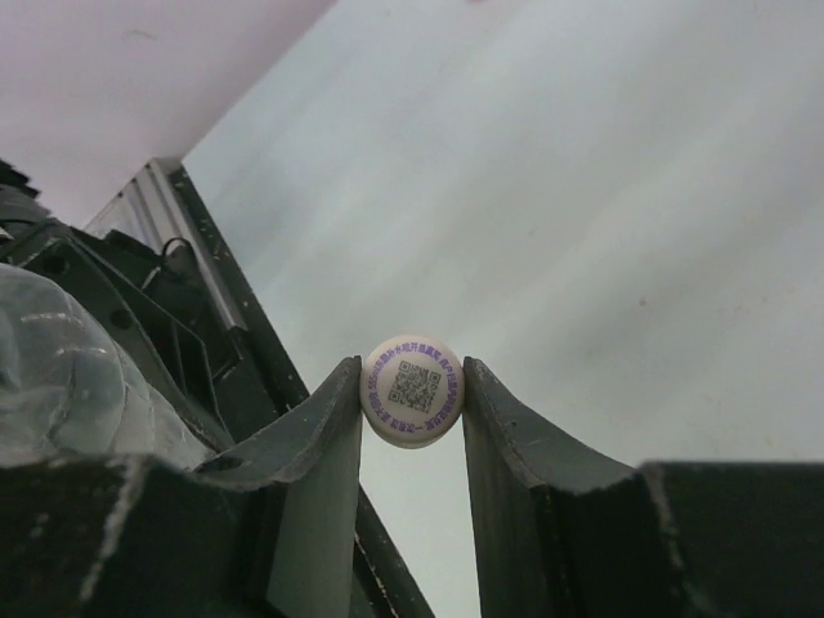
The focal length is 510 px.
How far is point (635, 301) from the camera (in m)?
0.353
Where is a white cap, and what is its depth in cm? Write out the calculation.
Location: (413, 374)
Endpoints: (412, 336), (412, 447)
Apparent size = 447 - 336 = 111 px
Real size ≈ 2.9 cm
Depth = focal length × real size / apparent size = 510 × 2.9 / 111 = 13.3 cm
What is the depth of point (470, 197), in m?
0.450
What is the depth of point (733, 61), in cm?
38.6
